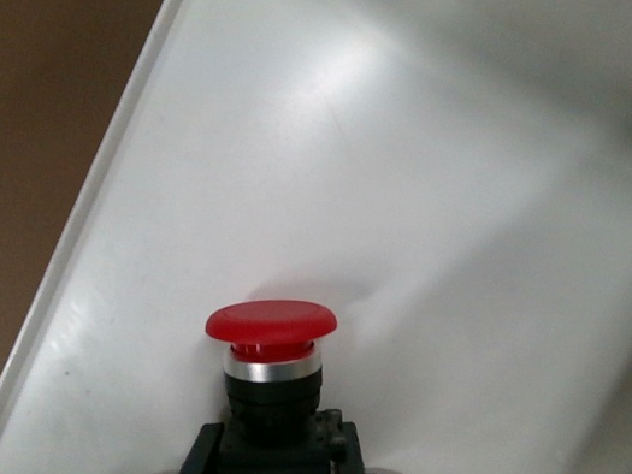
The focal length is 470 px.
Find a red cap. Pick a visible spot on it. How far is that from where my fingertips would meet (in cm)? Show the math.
Where the fingertips would meet: at (277, 448), depth ≈ 16.4 cm
Red cap: at (266, 331), depth ≈ 13.0 cm
Forward = object depth − fingertip depth = 13.0 − 16.4 = -3.4 cm
Right of the fingertips ≈ -0.1 cm
Down from the fingertips ≈ -4.5 cm
Straight-line distance = √(forward² + right² + down²) = √((-3.4)² + (-0.1)² + (-4.5)²) = 5.6 cm
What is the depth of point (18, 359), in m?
0.17
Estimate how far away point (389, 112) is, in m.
0.16
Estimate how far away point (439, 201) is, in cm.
16.5
